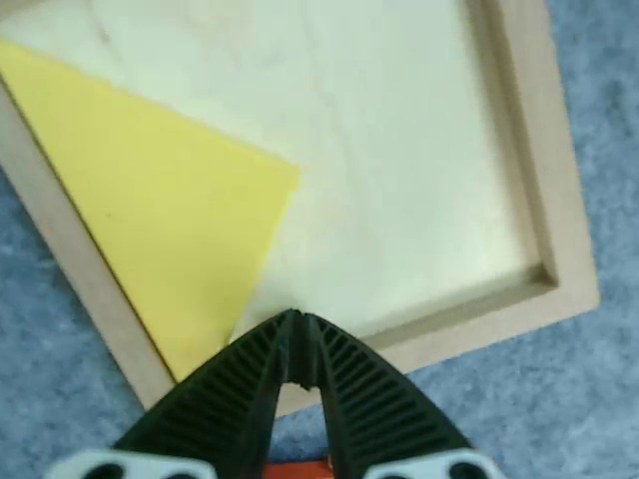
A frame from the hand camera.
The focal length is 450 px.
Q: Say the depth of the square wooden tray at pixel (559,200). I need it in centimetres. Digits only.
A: 10.9
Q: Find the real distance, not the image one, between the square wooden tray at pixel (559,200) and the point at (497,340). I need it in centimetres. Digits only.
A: 3.9
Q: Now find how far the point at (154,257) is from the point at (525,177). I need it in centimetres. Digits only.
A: 9.0
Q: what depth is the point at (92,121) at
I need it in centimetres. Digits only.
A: 9.5
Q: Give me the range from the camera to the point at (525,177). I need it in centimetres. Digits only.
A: 10.9
